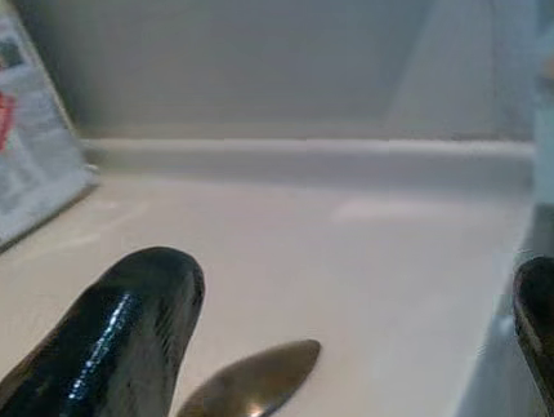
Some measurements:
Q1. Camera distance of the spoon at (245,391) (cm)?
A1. 21.1cm

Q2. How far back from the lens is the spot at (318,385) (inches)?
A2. 8.3in

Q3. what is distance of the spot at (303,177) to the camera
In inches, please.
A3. 14.1in

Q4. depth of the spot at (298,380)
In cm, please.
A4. 21.2cm

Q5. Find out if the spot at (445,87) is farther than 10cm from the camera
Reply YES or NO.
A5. YES

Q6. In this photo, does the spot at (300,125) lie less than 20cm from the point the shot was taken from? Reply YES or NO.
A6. NO

